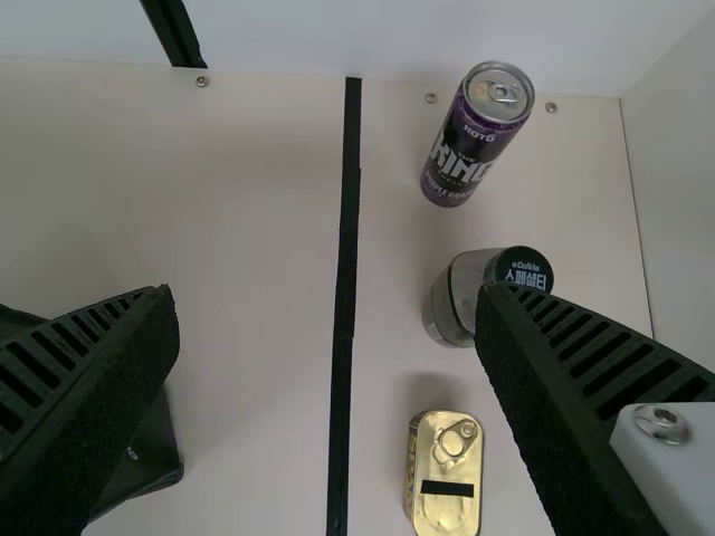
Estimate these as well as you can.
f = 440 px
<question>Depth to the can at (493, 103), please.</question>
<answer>About 32.1 cm.</answer>
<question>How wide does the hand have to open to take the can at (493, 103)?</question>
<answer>About 5.2 cm.</answer>
